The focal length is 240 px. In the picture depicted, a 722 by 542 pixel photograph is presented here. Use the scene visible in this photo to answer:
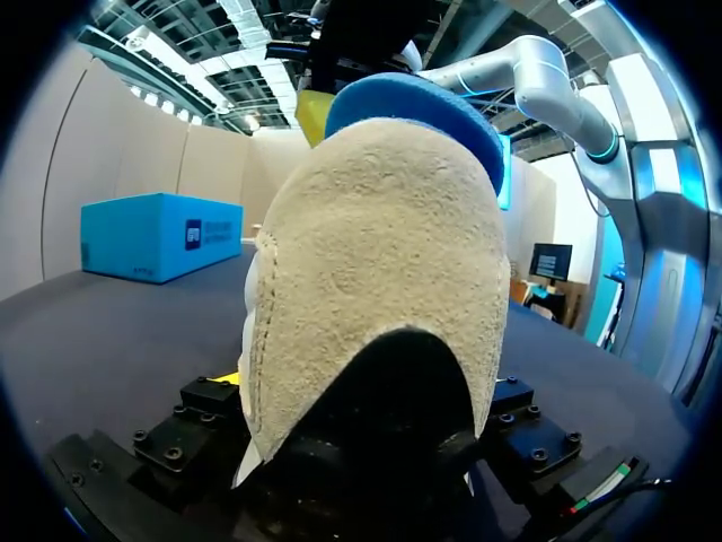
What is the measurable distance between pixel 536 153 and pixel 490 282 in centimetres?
528.9

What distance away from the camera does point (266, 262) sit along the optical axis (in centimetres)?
6.0

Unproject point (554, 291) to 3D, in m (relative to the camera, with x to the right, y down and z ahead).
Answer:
(1.933, 0.153, 1.774)

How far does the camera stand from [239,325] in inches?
8.24

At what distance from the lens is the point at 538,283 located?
6.709 ft

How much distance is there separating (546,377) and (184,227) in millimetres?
534

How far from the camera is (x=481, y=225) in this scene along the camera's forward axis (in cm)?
6.3

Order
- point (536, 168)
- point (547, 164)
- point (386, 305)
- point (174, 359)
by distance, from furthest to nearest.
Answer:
point (547, 164) → point (536, 168) → point (174, 359) → point (386, 305)

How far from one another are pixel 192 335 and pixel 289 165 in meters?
2.46

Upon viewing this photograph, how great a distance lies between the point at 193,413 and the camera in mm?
64

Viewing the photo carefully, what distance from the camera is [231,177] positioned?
86.59 inches

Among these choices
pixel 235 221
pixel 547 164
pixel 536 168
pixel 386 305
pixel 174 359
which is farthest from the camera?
pixel 547 164

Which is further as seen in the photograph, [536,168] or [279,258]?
[536,168]

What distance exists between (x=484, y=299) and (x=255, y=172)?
108.48 inches

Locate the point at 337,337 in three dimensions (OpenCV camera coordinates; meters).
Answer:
(-0.005, 0.015, 0.056)

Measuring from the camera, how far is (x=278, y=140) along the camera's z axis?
2.19 meters

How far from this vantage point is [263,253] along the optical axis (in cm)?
6.2

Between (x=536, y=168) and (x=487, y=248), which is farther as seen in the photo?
(x=536, y=168)

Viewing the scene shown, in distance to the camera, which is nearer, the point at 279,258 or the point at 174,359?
the point at 279,258

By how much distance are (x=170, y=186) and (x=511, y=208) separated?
3.40 meters

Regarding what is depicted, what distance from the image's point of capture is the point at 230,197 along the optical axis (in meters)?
2.26

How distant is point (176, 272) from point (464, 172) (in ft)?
1.40

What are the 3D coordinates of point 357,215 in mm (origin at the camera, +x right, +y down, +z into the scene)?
(-1, -16, 59)
